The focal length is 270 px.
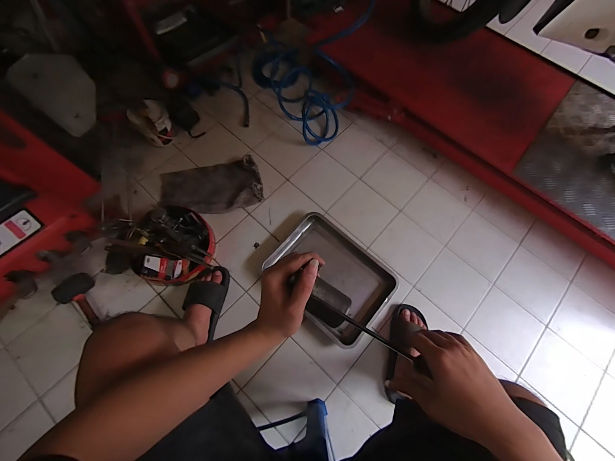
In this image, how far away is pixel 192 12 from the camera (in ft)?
3.836

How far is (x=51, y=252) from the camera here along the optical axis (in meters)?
0.820

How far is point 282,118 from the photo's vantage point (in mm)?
1094

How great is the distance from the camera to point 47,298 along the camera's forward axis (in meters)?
0.804

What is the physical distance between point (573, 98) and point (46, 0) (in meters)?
1.860

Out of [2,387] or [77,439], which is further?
[2,387]

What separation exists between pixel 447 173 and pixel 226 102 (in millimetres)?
955

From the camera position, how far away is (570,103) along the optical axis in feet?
3.056

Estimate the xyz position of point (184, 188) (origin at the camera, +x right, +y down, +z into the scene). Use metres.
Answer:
(-0.451, -0.154, 0.982)

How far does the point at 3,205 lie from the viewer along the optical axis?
62.7 cm

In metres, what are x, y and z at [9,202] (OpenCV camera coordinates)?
(-0.700, -0.065, 0.629)

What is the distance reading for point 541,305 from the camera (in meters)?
0.891

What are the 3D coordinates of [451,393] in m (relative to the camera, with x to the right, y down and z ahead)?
(0.162, 0.184, 0.301)

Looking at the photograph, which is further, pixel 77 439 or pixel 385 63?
pixel 385 63

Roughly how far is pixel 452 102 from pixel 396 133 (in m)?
0.231

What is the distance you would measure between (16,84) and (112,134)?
274mm

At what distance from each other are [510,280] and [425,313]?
32.7cm

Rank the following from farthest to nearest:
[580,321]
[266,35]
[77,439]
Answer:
[266,35], [580,321], [77,439]

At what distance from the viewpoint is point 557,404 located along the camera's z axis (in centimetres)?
78.2

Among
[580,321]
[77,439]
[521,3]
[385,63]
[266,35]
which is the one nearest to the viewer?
[77,439]

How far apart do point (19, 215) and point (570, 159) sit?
1586 mm

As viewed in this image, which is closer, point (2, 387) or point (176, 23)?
point (2, 387)

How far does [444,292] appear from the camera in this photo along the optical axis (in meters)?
0.905
